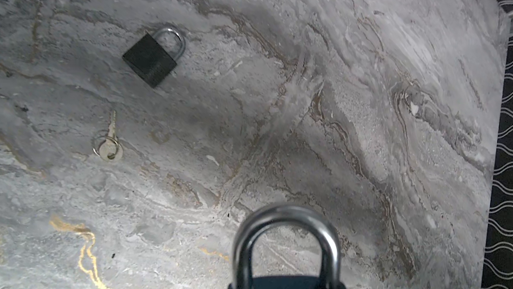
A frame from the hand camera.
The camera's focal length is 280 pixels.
From where the picture was taken, the black padlock @ column 147, row 58 is about 23.0 cm away.
The 3D distance between the silver shackle @ column 280, row 214 and the black padlock @ column 147, row 58 comes to 21.1 cm.
